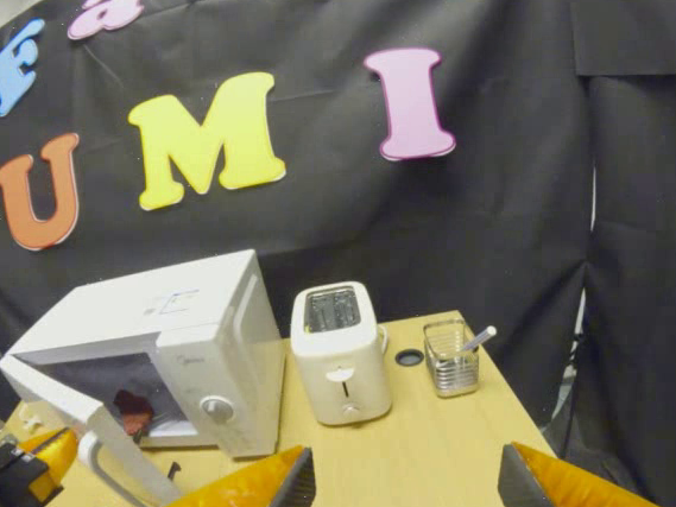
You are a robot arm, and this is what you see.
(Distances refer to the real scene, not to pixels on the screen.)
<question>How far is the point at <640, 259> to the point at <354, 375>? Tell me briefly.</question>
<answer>Straight line: 71.1cm.</answer>
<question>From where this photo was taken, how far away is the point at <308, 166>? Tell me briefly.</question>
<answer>Approximately 83.3cm.</answer>
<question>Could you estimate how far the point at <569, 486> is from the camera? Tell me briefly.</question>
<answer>I'd estimate 7.9cm.</answer>
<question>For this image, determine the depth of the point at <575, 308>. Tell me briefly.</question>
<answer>About 93.4cm.</answer>
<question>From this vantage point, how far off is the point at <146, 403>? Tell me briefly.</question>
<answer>Maybe 55.6cm.</answer>
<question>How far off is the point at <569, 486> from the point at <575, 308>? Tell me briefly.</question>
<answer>Around 105.3cm.</answer>
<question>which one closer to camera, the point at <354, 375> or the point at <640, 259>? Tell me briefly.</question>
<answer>I'd say the point at <354, 375>.</answer>
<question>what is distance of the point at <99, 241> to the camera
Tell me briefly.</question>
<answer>The camera is 83.6cm from the point at <99, 241>.</answer>
